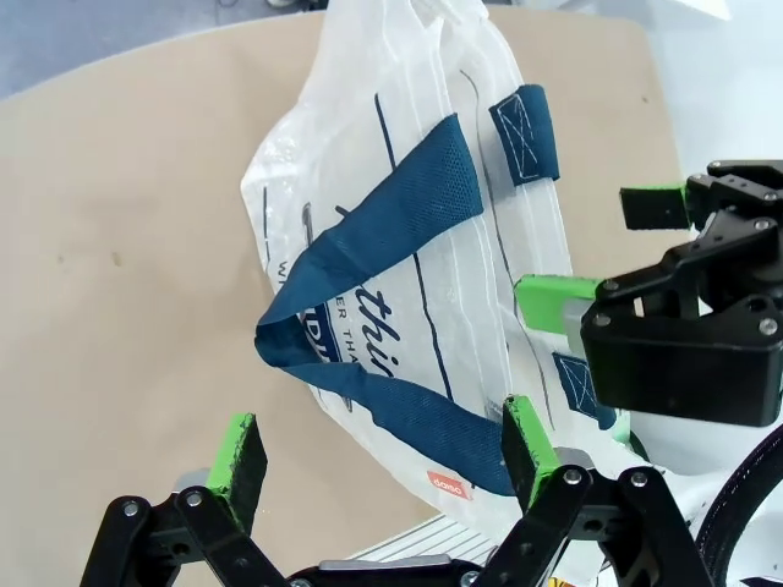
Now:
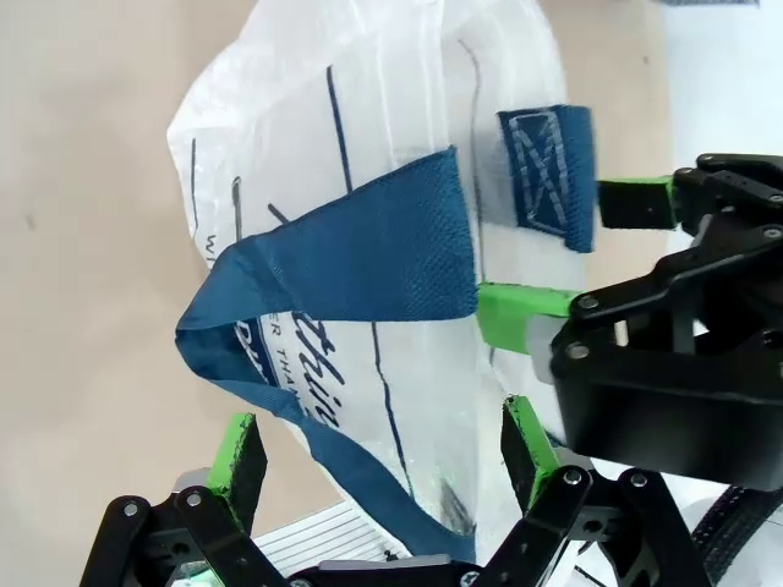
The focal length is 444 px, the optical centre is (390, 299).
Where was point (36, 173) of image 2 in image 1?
[122, 217]
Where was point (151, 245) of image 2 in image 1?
[224, 282]
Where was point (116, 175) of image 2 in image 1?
[194, 221]
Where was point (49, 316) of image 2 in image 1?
[129, 343]
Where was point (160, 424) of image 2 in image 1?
hidden
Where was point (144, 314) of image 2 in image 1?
[217, 344]
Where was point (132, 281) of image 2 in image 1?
[207, 314]
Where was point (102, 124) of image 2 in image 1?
[181, 178]
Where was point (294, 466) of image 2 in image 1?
[353, 496]
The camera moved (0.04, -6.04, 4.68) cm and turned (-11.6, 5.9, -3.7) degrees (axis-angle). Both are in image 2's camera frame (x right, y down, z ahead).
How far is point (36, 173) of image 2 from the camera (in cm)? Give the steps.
In image 1: (122, 217)
Lens distortion: too large to triangulate
Depth by eye ≈ 24.8 cm
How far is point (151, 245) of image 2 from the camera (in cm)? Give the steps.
In image 1: (224, 282)
Lens distortion: too large to triangulate
Depth by eye ≈ 31.3 cm
